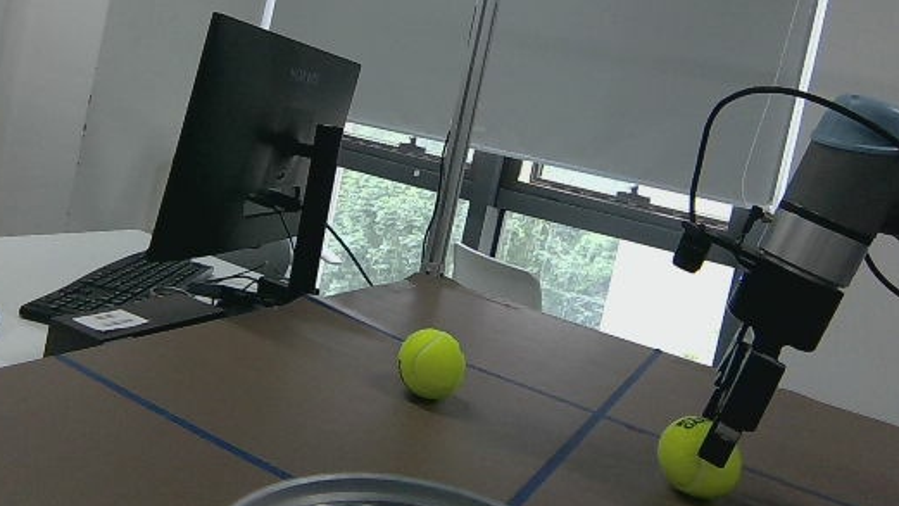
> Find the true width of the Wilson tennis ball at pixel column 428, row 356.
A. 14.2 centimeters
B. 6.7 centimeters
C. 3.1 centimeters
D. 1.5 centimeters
B.
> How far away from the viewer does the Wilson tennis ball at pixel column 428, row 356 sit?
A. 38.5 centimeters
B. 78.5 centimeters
B.
